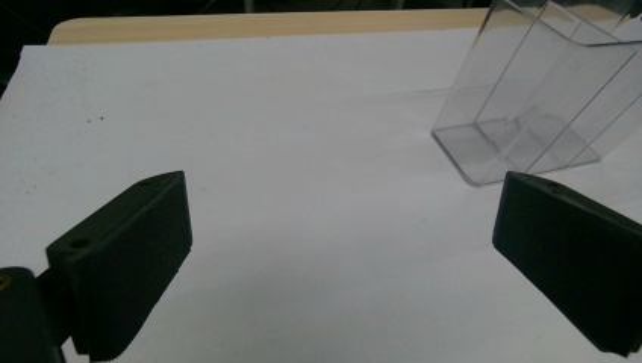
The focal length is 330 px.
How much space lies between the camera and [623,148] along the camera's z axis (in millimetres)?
267

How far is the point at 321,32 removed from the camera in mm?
383

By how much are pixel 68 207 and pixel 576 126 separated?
1.018 ft

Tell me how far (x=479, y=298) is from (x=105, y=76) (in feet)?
1.003

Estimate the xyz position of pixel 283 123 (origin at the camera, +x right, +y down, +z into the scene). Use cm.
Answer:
(-2.8, -4.4, 24.5)

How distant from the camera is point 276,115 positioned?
250 mm

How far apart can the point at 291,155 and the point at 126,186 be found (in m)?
0.102

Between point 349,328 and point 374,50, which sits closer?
point 349,328

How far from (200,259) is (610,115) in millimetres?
265

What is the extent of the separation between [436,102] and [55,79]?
305 mm

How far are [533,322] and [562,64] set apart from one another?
0.138m

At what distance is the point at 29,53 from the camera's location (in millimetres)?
267

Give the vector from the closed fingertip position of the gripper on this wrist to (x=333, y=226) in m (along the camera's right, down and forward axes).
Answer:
(-0.002, 0.024, 0.080)

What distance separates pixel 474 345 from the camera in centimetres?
15.7

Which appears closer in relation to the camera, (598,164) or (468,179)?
(468,179)

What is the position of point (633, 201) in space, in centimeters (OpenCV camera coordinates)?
(22.1, 1.4, 23.1)

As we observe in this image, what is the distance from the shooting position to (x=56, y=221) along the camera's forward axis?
0.572 feet

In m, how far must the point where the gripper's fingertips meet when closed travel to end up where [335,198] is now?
0.094

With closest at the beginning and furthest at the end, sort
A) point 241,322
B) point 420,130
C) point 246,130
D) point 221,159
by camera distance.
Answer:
point 241,322 → point 221,159 → point 246,130 → point 420,130

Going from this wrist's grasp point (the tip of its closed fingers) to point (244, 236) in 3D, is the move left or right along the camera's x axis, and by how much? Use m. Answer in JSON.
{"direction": "left", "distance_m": 0.052}

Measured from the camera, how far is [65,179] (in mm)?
192

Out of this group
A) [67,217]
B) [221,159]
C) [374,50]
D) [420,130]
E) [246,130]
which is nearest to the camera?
[67,217]

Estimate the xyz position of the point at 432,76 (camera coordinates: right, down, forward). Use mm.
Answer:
(105, -100, 310)

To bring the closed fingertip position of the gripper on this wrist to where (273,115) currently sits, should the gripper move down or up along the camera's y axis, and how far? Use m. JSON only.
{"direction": "up", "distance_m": 0.052}

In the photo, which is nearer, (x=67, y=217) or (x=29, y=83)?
(x=67, y=217)

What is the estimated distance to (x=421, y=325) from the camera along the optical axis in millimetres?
160

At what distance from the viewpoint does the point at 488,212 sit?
8.30 inches
